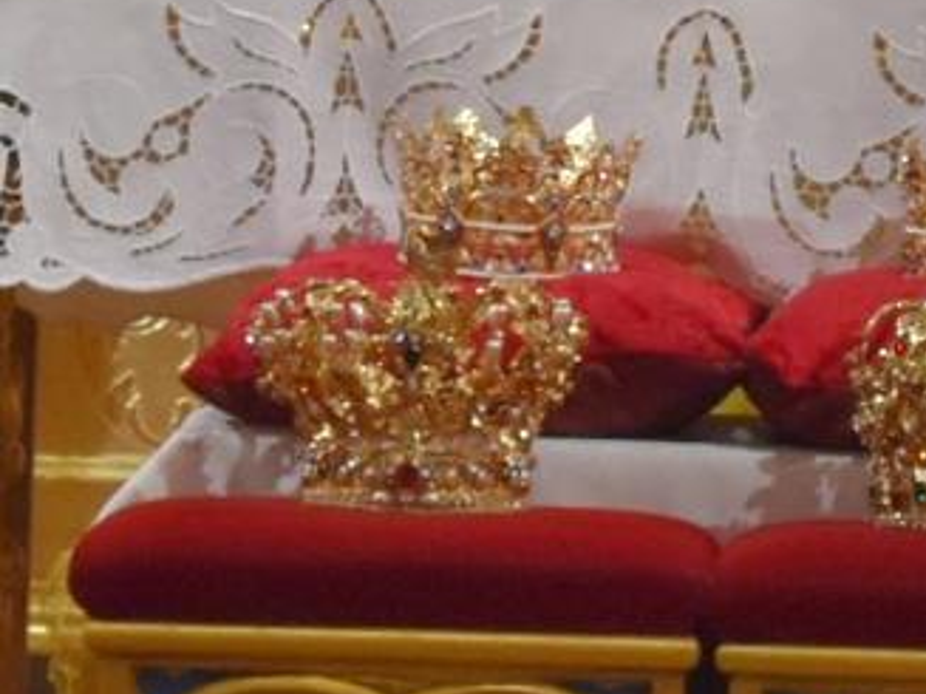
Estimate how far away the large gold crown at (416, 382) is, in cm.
730.5
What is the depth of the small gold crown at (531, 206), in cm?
730.9
